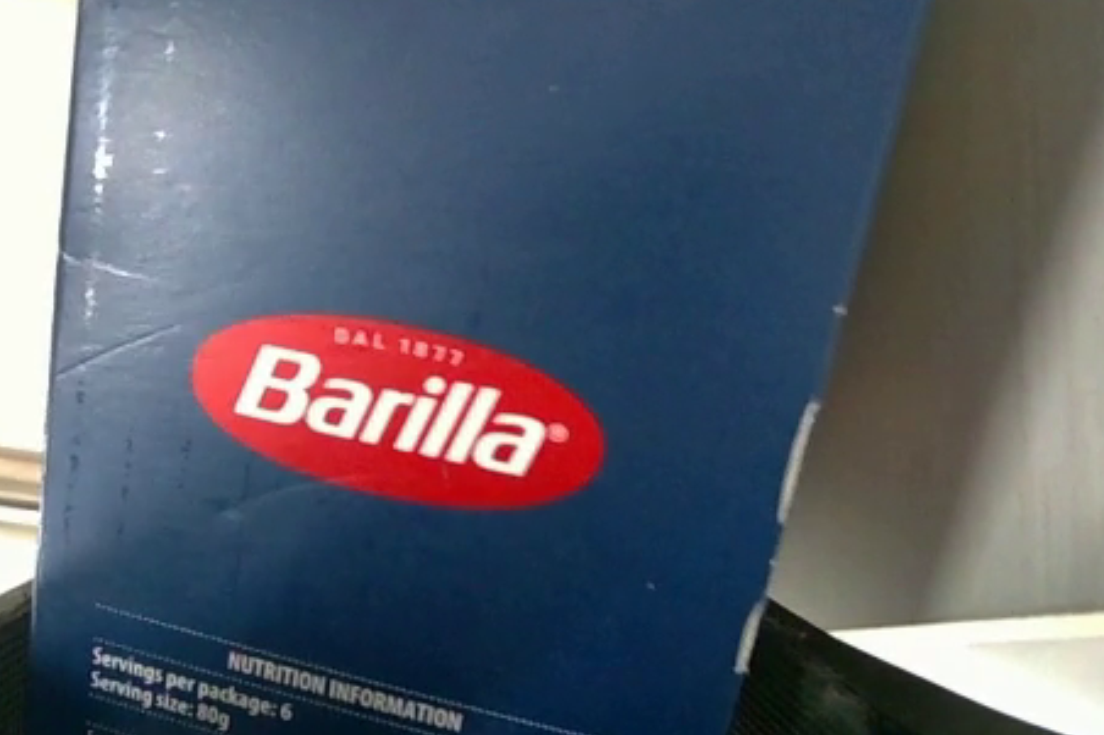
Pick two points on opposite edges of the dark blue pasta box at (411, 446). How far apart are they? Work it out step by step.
Physical span: about 7.0 cm
Edges: (50, 420), (791, 474)
Apparent span = sqrt((791 - 50)^2 + (474 - 420)^2) = 743 px
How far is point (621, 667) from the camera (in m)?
0.088
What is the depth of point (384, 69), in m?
0.082
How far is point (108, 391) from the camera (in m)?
0.093
